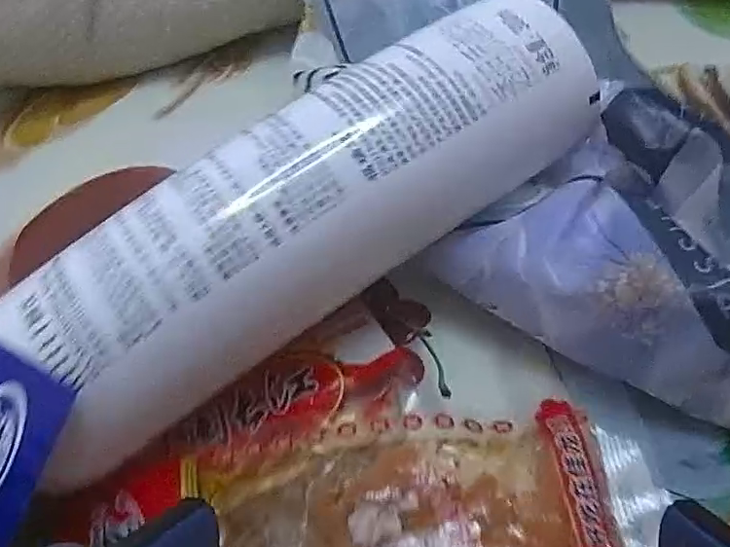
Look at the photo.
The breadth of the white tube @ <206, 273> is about 5 cm.
